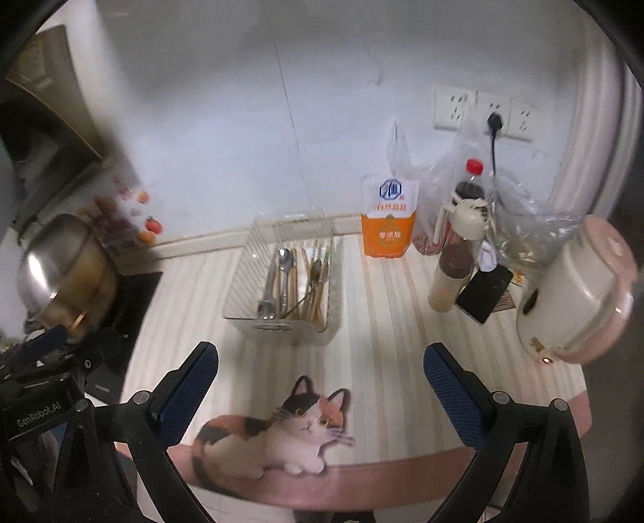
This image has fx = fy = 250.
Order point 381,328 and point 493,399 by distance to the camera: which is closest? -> point 493,399
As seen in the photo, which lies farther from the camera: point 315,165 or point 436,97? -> point 315,165
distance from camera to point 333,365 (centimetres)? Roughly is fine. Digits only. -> 38
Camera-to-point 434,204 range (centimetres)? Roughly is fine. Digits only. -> 43
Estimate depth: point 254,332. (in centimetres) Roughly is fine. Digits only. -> 38
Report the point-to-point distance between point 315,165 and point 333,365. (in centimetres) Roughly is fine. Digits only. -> 37
